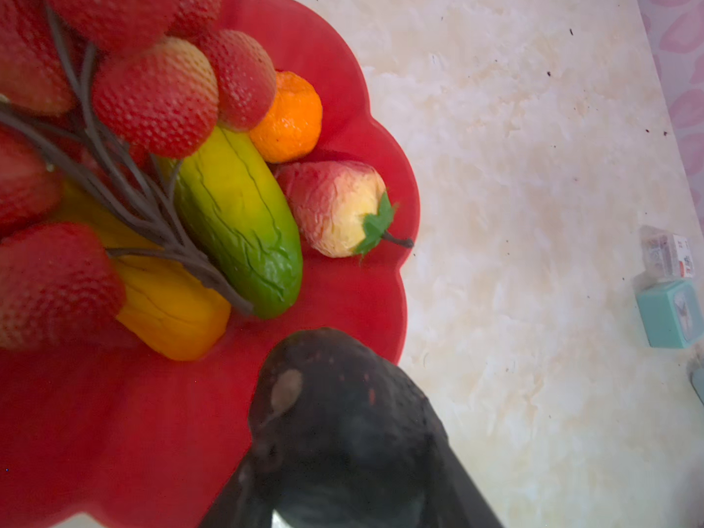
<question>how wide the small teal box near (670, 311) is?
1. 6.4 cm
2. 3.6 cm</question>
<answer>1</answer>
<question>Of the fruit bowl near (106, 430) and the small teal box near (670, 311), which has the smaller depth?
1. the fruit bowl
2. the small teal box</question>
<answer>1</answer>
